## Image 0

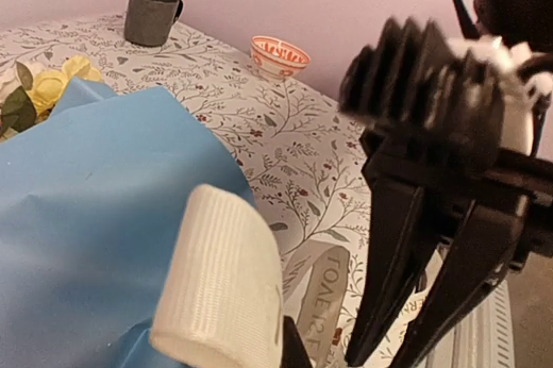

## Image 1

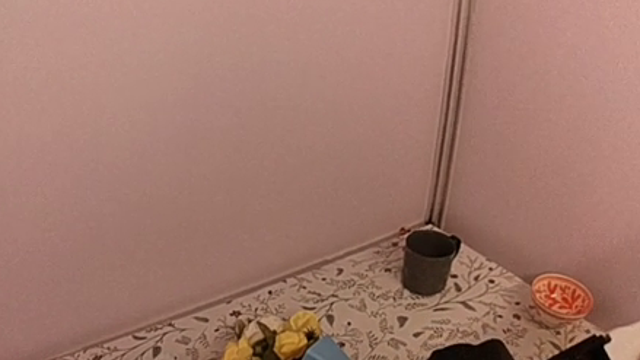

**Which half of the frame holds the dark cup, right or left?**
Right.

